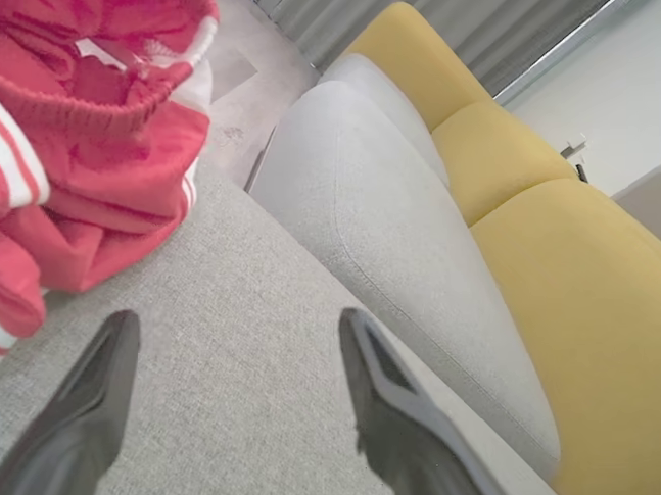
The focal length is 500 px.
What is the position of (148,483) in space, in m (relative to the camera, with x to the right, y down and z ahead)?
(-0.062, 0.082, 0.161)

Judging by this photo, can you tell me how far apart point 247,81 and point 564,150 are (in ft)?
4.609

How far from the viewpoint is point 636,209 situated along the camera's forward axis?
5.921ft

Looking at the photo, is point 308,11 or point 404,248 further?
point 308,11

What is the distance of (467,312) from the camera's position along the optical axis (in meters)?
0.785

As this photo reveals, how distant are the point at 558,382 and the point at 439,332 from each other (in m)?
0.451

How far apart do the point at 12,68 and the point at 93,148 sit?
3.5cm

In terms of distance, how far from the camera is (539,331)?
3.786 ft

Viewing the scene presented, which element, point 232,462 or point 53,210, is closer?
point 53,210

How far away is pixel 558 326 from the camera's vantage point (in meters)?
1.132

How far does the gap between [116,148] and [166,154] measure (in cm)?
2.9

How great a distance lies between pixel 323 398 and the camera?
0.279 m

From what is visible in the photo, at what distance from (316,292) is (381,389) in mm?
287

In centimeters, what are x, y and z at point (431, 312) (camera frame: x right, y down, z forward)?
(13.2, 8.9, 70.1)

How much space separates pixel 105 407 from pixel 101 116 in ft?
0.325

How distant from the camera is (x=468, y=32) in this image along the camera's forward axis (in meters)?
3.477

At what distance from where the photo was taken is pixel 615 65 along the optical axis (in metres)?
2.687

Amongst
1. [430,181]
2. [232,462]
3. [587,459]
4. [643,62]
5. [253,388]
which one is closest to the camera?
[232,462]

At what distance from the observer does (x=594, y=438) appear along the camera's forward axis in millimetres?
874

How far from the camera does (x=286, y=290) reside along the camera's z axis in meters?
0.329

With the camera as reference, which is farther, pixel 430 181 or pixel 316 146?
pixel 430 181

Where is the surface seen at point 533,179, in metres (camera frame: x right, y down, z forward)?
(0.633, -0.213, 1.746)

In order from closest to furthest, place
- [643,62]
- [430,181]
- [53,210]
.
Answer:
[53,210] < [430,181] < [643,62]
